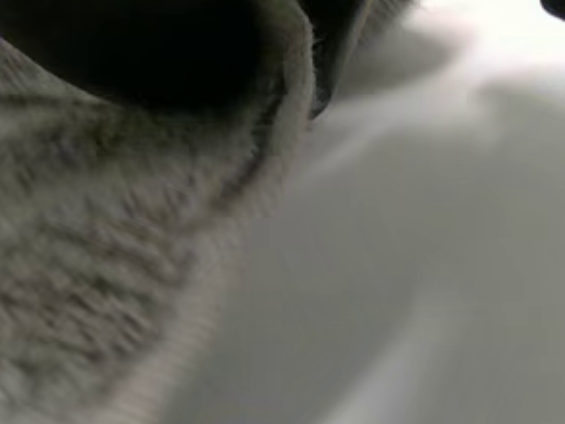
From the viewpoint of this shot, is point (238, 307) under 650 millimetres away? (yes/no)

yes

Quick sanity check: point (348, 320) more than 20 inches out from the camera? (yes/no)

no

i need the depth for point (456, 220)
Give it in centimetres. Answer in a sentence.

Point (456, 220) sits 30.9 centimetres from the camera.

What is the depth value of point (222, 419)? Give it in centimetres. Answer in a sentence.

The range from the camera to point (222, 419) is 25.0 centimetres.

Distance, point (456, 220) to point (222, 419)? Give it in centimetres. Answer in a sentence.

Measured in 3D, the distance from point (456, 220) to point (222, 419) is 12.5 centimetres.

